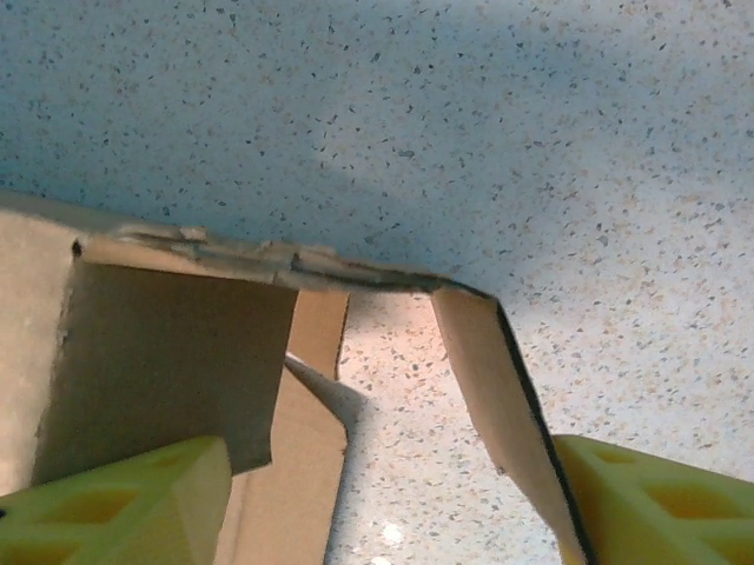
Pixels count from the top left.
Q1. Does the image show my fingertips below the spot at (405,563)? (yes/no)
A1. no

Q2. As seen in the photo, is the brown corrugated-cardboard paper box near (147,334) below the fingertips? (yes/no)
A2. no

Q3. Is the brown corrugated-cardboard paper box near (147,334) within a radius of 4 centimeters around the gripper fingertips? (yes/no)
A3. no

